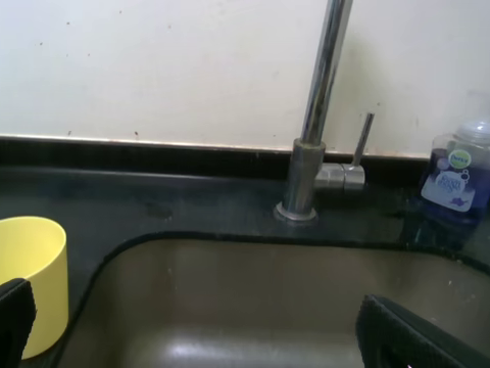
Q1. If the yellow cup at pixel x=14, y=248 is pushed straight away from the faucet at pixel x=311, y=174, which way does the yellow cup at pixel x=14, y=248 slide in the image, left or right?
A1. left

Q2. If the photo is rotated 180 degrees, on which side of the faucet at pixel x=311, y=174 does the soap bottle at pixel x=470, y=159 appear, left or right?
A2. left

Q3. If the camera fired its flash, would the soap bottle at pixel x=470, y=159 catch more of that light than the yellow cup at pixel x=14, y=248?
A3. no

Q4. When painting this scene from back to front, would the soap bottle at pixel x=470, y=159 be painted before the yellow cup at pixel x=14, y=248?
A4. yes

Q5. After a horizontal flip of the image, would the soap bottle at pixel x=470, y=159 sit on the right side of the yellow cup at pixel x=14, y=248?
A5. no

